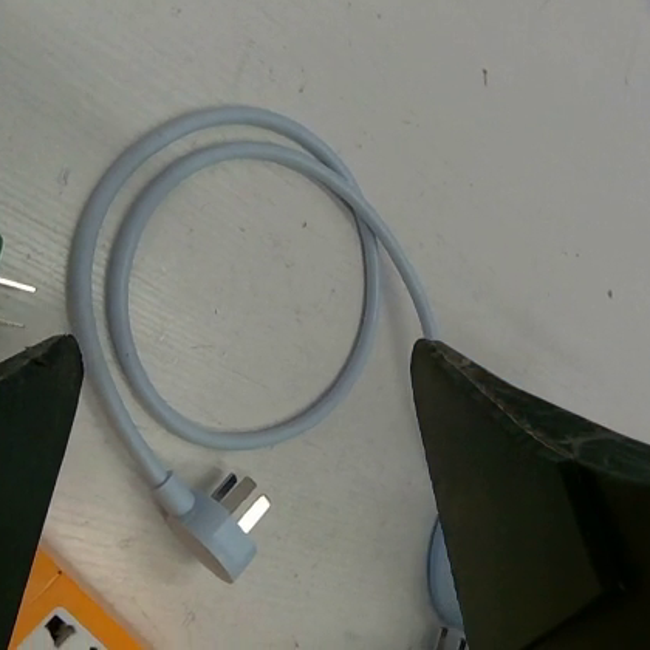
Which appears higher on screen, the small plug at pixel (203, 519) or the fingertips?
the fingertips
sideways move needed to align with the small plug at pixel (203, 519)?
left by 1.8 cm
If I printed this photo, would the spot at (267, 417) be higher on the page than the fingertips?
no
